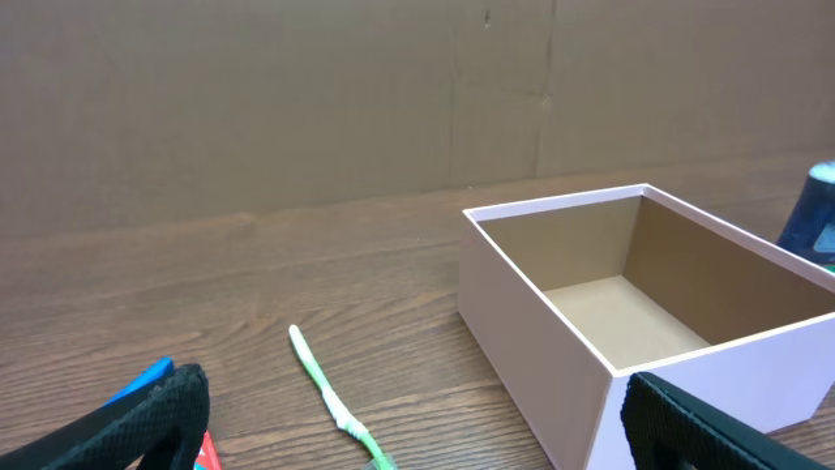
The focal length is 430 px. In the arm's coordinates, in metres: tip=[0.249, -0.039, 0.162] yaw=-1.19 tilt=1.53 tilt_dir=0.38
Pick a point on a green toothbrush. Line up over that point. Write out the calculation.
Green toothbrush: at (349, 423)
Going straight down, the gripper lands: below the picture
Gap right in the picture ≈ -0.046 m
Gap up in the picture ≈ 0.117 m
Picture right, in the arm's axes = (cos(yaw), sin(yaw)) = (cos(-1.19), sin(-1.19)) = (0.372, -0.928)
Picture up, in the arm's axes = (-sin(yaw), cos(yaw)) = (0.928, 0.372)
Move = gap right · picture right + gap up · picture up = -0.046 · (0.372, -0.928) + 0.117 · (0.928, 0.372) = (0.091, 0.086) m
Target = tip + move = (0.249, -0.039) + (0.091, 0.086) = (0.340, 0.047) m
Length of the move = √(0.091² + 0.086²) = 0.125 m
Lined up to begin with (within 0.02 m)? 0.125 ≥ 0.02, so no
